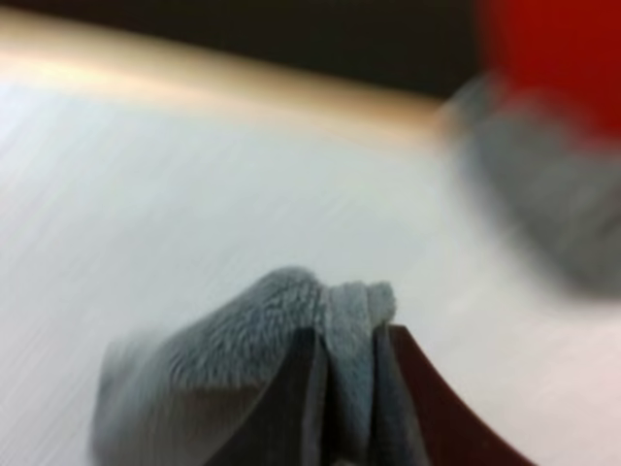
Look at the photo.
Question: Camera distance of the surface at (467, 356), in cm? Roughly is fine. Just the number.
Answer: 41

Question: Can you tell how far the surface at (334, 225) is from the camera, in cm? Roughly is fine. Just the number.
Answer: 47

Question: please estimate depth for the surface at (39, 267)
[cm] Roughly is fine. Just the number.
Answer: 47

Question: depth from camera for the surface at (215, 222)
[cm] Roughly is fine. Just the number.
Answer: 48

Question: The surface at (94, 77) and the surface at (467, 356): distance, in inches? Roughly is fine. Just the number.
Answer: 17

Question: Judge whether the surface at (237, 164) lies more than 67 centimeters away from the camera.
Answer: no

